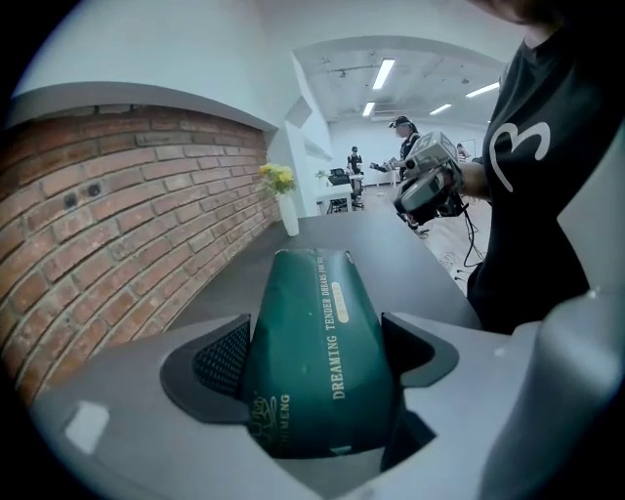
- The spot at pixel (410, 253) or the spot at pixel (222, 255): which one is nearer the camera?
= spot at pixel (410, 253)
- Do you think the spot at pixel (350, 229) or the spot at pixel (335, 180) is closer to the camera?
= spot at pixel (350, 229)
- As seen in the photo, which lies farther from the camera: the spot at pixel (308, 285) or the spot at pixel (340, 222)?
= spot at pixel (340, 222)
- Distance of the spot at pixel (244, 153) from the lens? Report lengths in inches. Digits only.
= 28.8
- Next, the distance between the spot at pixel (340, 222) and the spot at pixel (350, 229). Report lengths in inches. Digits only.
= 4.8
